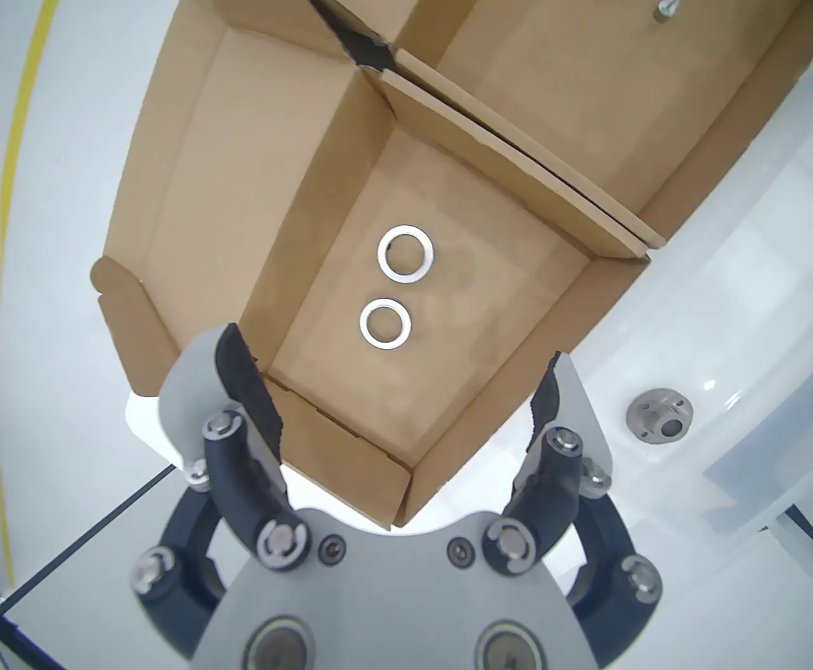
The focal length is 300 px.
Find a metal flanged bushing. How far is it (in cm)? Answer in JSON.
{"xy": [396, 231], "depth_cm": 26.3}
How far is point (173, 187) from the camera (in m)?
0.30
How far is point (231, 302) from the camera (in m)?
0.27
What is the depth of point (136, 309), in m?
0.34
